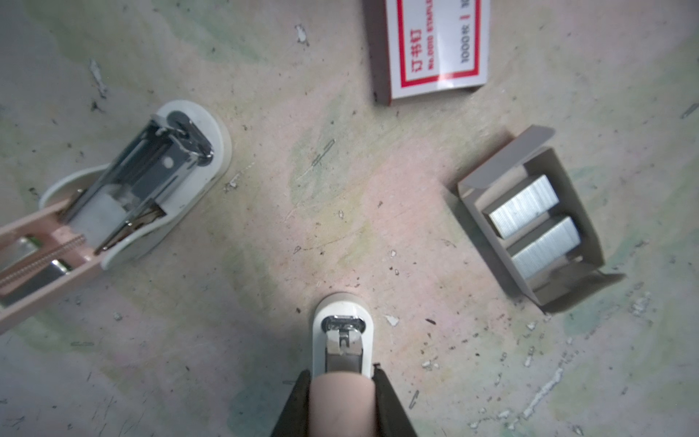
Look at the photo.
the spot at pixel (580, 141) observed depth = 9.2 cm
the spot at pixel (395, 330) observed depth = 11.9 cm
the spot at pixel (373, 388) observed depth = 7.7 cm
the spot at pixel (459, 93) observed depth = 8.9 cm
